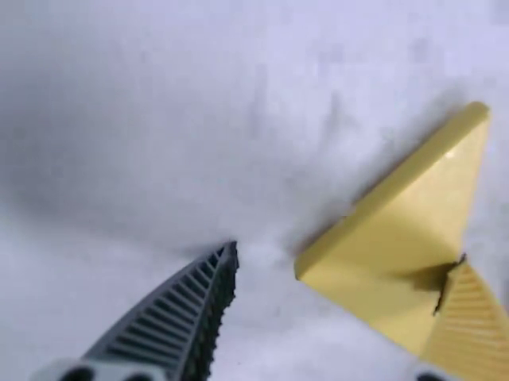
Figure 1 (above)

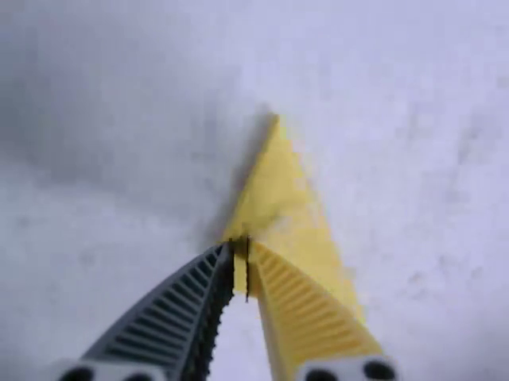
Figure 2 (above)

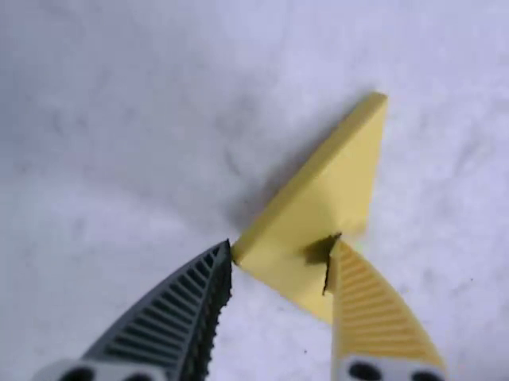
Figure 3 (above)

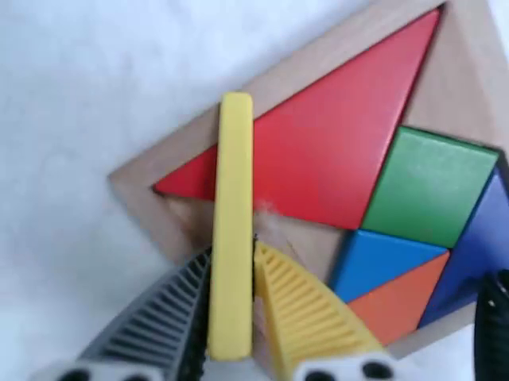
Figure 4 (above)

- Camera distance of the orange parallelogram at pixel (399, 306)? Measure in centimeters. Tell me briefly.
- 12.9 centimetres from the camera.
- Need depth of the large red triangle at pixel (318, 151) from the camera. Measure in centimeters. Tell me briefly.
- Around 11.0 centimetres.
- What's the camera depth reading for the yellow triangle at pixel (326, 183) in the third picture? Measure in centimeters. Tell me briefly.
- Close to 10.5 centimetres.
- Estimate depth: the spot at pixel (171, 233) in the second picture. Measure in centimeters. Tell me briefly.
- Looks like 13.3 centimetres.
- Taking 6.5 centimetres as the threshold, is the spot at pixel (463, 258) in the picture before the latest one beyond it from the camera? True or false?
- true
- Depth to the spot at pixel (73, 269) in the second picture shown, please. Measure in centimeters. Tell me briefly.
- Around 14.5 centimetres.
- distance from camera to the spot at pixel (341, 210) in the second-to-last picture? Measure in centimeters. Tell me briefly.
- 11.3 centimetres, roughly.
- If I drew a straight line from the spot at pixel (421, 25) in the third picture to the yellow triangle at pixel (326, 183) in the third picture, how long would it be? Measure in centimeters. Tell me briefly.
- Best guess: 4.8 centimetres.
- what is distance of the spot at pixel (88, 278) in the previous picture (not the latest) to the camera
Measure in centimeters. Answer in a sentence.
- I'd say 13.5 centimetres.
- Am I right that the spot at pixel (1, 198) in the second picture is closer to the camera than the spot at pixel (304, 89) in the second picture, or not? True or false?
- false
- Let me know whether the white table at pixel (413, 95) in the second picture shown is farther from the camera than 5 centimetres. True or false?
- true
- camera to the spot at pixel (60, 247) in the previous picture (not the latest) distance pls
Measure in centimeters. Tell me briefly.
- Maybe 12.9 centimetres.
